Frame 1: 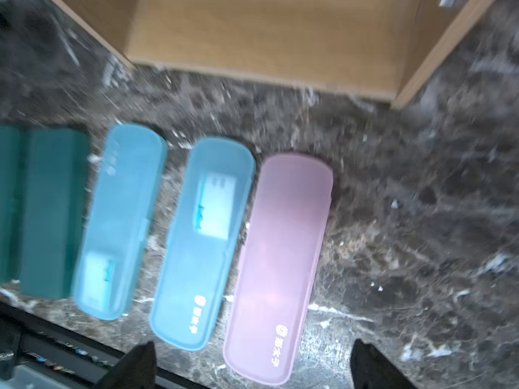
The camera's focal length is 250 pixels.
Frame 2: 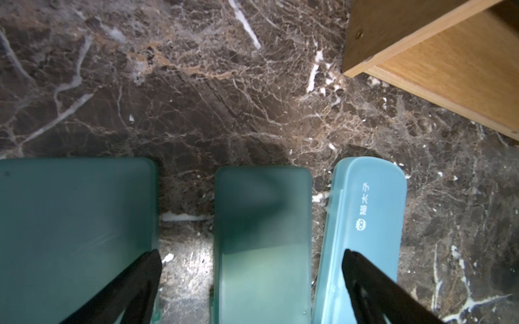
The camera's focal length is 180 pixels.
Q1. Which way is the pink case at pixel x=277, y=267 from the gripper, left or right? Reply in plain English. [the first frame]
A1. Relative to the gripper, the pink case at pixel x=277, y=267 is on the right.

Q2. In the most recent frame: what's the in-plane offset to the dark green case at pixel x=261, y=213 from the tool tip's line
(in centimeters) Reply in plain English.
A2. The sideways and vertical offset from the gripper's axis to the dark green case at pixel x=261, y=213 is 0.4 centimetres to the right and 0.3 centimetres up.

